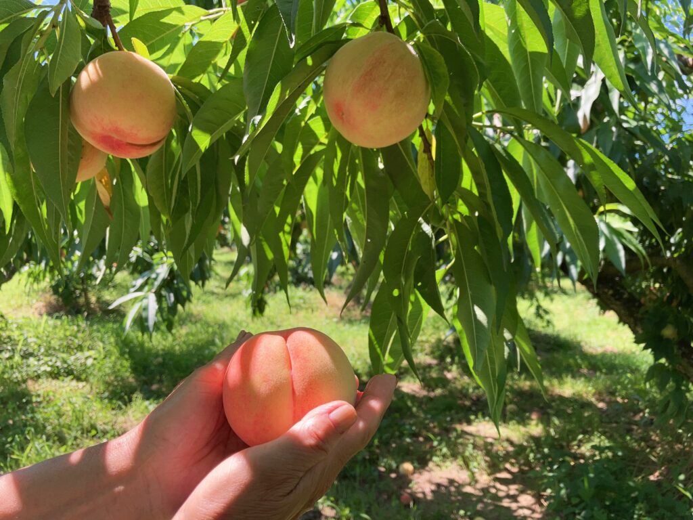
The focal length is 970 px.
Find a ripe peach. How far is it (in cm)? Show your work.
Pixel: (283, 381)
Edges: (226, 412), (342, 351)
Size in the image = √((342 − 226)² + (412 − 351)²) = 131 px
Physical size ≈ 8.0 cm
Depth = focal length × physical size / size in the image = 970 × 8.0 / 131 = 59.2 cm
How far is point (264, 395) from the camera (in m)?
0.579
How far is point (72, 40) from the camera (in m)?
0.536
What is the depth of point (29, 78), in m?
0.564
